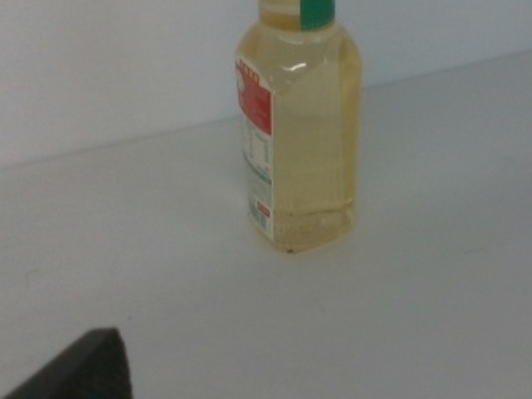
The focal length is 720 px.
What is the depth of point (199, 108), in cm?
55.3
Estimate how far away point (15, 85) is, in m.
0.49
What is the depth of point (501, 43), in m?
0.65
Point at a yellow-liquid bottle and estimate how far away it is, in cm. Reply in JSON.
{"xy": [297, 91], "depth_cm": 38.6}
